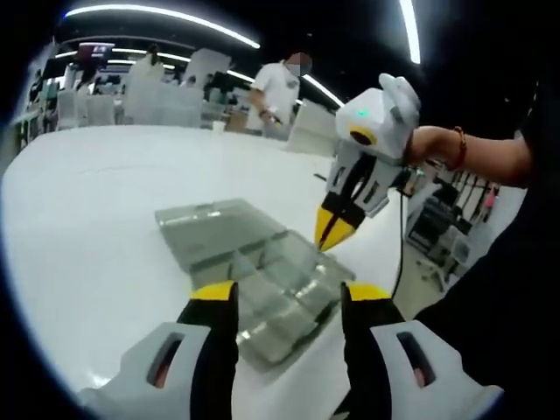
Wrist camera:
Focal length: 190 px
viewer distance to pixel x=232, y=53 ... 365.6 cm
depth reading for pixel x=253, y=350 ... 13.7 cm
nearer item, pixel x=336, y=311 vs pixel x=323, y=317 ... Pixel x=323, y=317
camera-to-pixel x=320, y=170 distance ... 98.3 cm
pixel x=407, y=290 or pixel x=304, y=243 nearer camera ... Pixel x=304, y=243
est. distance pixel x=320, y=170 to pixel x=253, y=350 ... 93.0 cm
